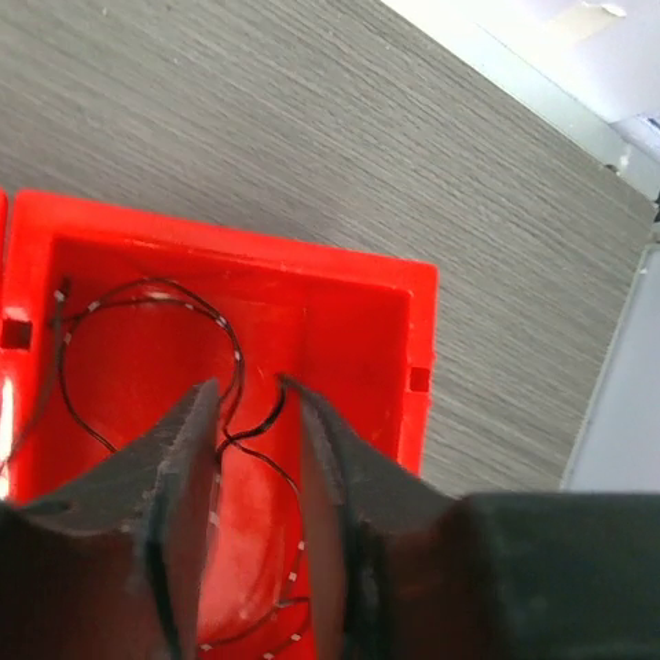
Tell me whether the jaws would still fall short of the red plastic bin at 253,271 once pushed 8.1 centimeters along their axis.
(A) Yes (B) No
B
